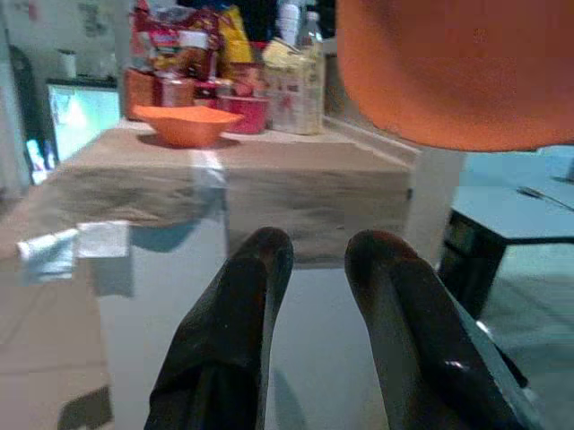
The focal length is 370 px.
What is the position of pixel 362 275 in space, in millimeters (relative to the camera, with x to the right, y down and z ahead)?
(18, 15, 90)

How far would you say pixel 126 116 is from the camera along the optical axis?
91.2cm

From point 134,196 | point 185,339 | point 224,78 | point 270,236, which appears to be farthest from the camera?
point 224,78

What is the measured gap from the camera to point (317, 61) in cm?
87.8

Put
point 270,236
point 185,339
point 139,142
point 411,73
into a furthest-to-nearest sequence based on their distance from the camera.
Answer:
point 139,142, point 411,73, point 270,236, point 185,339

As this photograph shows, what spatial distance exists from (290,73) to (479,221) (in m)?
0.542

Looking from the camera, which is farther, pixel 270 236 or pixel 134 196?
pixel 134 196

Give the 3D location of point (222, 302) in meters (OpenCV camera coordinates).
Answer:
(-0.012, 0.016, 0.065)

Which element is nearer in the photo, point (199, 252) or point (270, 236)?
point (270, 236)

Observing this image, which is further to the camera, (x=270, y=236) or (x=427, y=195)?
(x=427, y=195)

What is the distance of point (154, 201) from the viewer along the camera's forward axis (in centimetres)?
54.7

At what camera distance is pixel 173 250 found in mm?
609

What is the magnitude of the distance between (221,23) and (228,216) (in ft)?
1.877

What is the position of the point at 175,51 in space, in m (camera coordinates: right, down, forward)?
(-0.278, -0.394, 0.879)

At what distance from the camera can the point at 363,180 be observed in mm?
626

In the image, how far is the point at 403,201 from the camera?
66.9cm

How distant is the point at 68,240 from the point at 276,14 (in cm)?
84.8

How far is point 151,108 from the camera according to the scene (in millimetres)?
716

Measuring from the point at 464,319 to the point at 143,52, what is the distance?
1021mm

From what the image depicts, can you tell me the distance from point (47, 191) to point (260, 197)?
30.0cm

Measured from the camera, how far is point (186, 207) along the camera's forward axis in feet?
1.863

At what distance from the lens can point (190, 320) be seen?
67mm

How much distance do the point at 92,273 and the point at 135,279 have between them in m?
0.067
